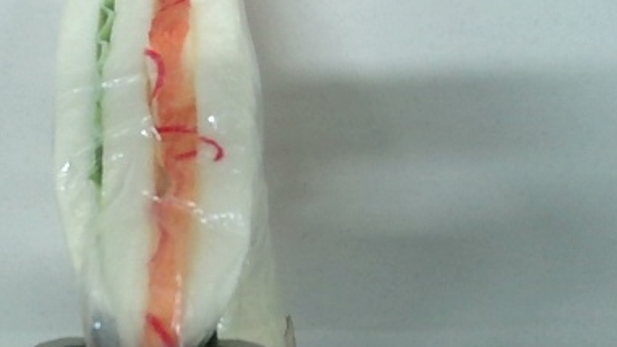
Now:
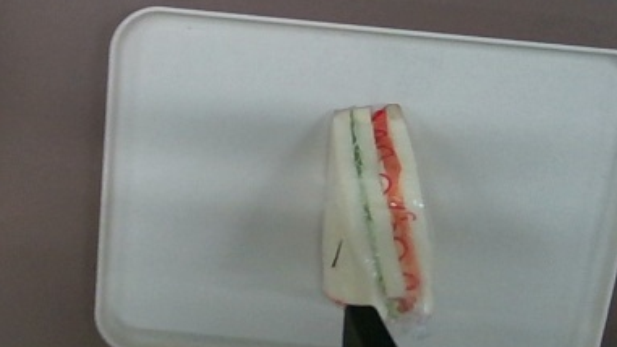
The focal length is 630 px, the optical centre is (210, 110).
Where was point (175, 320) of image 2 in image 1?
out of view
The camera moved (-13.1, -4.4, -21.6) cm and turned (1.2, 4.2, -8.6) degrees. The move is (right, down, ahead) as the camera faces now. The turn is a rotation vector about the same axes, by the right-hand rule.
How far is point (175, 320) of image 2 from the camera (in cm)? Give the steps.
Match in image 1: out of view, so can't triangulate
Depth ≈ 47.9 cm
